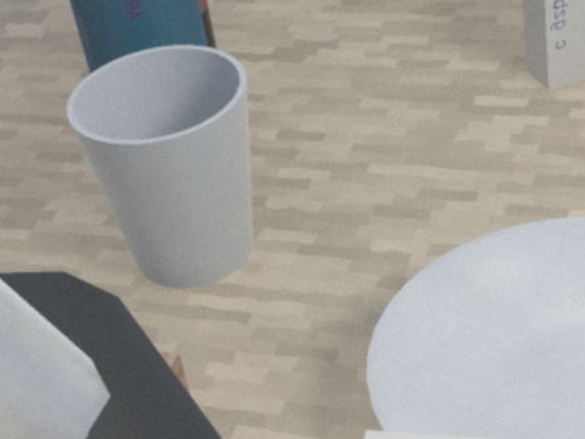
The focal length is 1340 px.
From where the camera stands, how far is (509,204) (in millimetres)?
669

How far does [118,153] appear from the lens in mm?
596

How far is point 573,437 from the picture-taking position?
0.536 metres

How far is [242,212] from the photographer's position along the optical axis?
644 millimetres

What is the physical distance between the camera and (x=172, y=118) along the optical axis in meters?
0.671

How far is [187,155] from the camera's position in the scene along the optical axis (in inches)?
23.52

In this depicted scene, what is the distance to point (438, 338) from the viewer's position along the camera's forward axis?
1.890 ft

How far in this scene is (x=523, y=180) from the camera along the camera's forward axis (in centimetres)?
68.3

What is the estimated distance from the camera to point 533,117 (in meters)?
0.727
